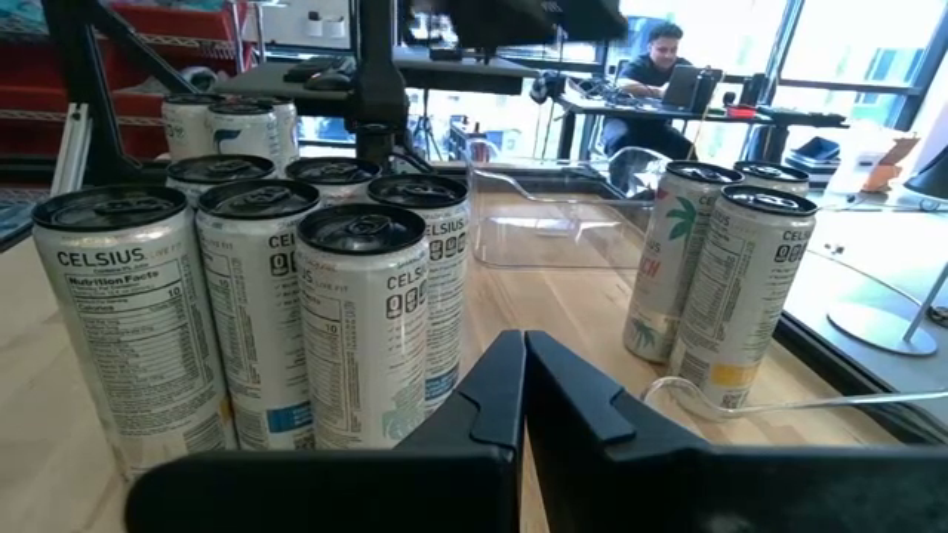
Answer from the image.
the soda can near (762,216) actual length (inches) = 5
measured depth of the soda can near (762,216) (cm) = 28
